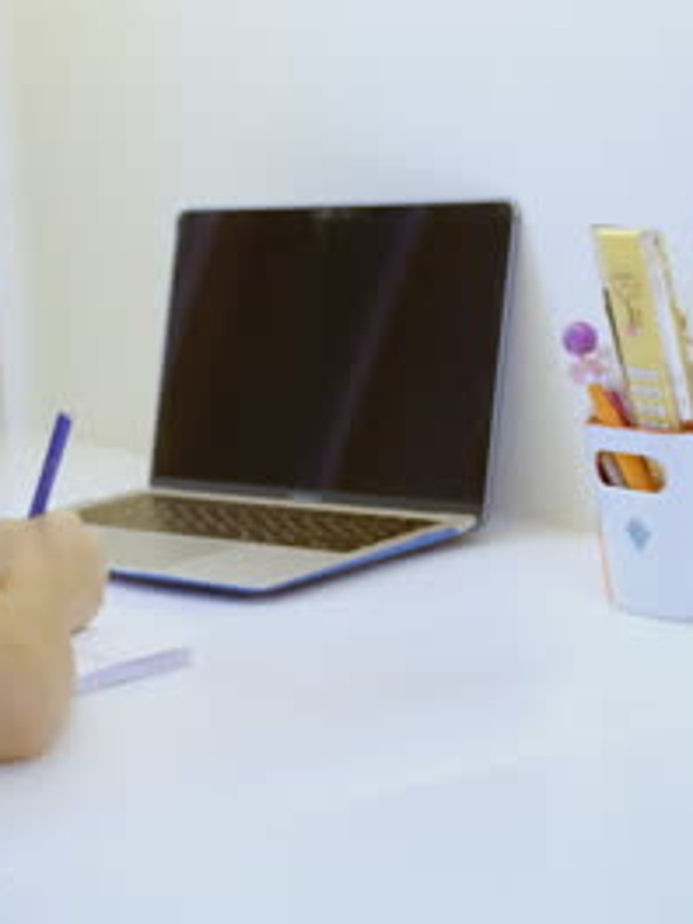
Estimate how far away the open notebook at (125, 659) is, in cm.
105.5
